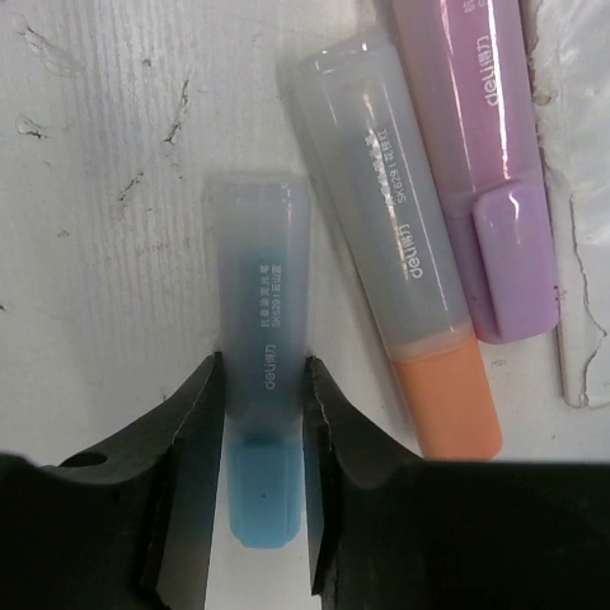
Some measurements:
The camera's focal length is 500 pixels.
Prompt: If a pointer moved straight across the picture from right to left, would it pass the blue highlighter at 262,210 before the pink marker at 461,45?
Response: no

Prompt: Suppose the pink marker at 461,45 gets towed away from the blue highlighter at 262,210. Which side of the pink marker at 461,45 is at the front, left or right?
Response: right

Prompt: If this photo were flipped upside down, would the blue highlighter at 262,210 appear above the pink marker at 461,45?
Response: yes

